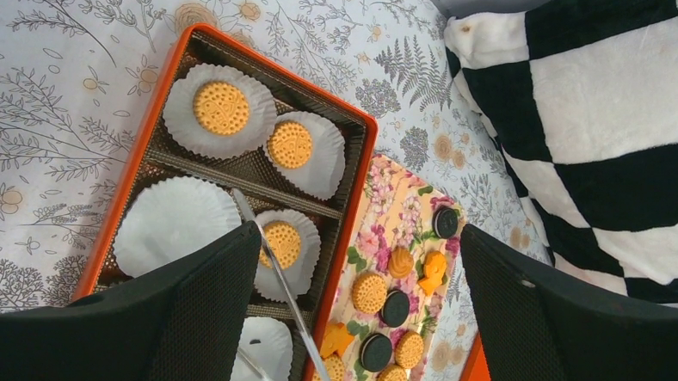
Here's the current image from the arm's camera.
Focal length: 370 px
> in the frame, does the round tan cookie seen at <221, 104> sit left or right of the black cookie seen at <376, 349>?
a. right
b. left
b
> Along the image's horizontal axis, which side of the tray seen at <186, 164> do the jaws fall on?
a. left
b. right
b
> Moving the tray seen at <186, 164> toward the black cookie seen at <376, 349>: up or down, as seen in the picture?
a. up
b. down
b
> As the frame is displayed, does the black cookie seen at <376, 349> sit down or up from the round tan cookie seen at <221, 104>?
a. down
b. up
a
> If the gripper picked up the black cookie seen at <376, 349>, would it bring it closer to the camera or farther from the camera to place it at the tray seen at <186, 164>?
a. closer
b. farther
a
